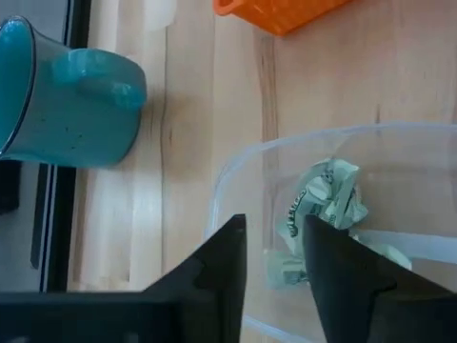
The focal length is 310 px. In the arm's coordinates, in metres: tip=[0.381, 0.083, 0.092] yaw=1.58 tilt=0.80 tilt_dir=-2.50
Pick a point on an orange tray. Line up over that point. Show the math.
Orange tray: pixel (279, 15)
Where the gripper would land: (341, 239)
Error right in the image ≈ -0.015 m
Error up in the image ≈ 0.132 m
Image right, in the arm's axes = (cos(yaw), sin(yaw)) = (cos(1.58), sin(1.58)) = (-0.009, 1.000)
Image up, in the arm's axes = (-sin(yaw), cos(yaw)) = (-1.000, -0.009)
Move = error right * image right + error up * image up = -0.015 * (-0.009, 1.000) + 0.132 * (-1.000, -0.009) = (-0.132, -0.016) m
New position = tip + move = (0.381, 0.083) + (-0.132, -0.016) = (0.249, 0.067) m
Length of the move = sqrt((-0.132)^2 + (-0.016)^2) = 0.133 m
Lined up before moving (within 0.02 m)? 0.133 >= 0.02, so no
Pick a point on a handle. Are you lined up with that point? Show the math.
Handle: pixel (106, 74)
Where the gripper would land: (341, 239)
Error right in the image ≈ -0.135 m
Error up in the image ≈ 0.114 m
Image right, in the arm's axes = (cos(yaw), sin(yaw)) = (cos(1.58), sin(1.58)) = (-0.009, 1.000)
Image up, in the arm's axes = (-sin(yaw), cos(yaw)) = (-1.000, -0.009)
Move = error right * image right + error up * image up = -0.135 * (-0.009, 1.000) + 0.114 * (-1.000, -0.009) = (-0.113, -0.136) m
New position = tip + move = (0.381, 0.083) + (-0.113, -0.136) = (0.268, -0.053) m
Length of the move = sqrt((-0.113)^2 + (-0.136)^2) = 0.177 m
Lined up (within 0.02 m)? 0.177 >= 0.02, so no
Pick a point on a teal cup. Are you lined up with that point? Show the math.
Teal cup: pixel (57, 96)
Where the gripper would land: (341, 239)
Error right in the image ≈ -0.166 m
Error up in the image ≈ 0.100 m
Image right, in the arm's axes = (cos(yaw), sin(yaw)) = (cos(1.58), sin(1.58)) = (-0.009, 1.000)
Image up, in the arm's axes = (-sin(yaw), cos(yaw)) = (-1.000, -0.009)
Move = error right * image right + error up * image up = -0.166 * (-0.009, 1.000) + 0.100 * (-1.000, -0.009) = (-0.099, -0.167) m
New position = tip + move = (0.381, 0.083) + (-0.099, -0.167) = (0.282, -0.084) m
Length of the move = sqrt((-0.099)^2 + (-0.167)^2) = 0.194 m
Lined up (within 0.02 m)? 0.194 >= 0.02, so no
